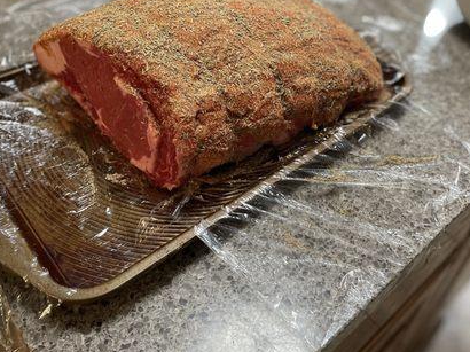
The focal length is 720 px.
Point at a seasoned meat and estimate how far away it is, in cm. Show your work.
Location: (206, 72)
Edge pixels: (48, 72), (378, 65)
Size in pixels = √((378 − 48)² + (72 − 65)²) = 330 px
Actual size ≈ 29.0 cm
Depth = focal length × actual size / size in pixels = 720 × 29.0 / 330 = 63.3 cm
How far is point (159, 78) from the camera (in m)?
0.59
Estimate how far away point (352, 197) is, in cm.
63.2
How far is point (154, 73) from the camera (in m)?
0.59
